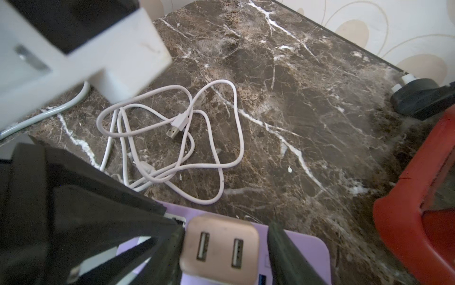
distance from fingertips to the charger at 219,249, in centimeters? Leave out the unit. 1.4
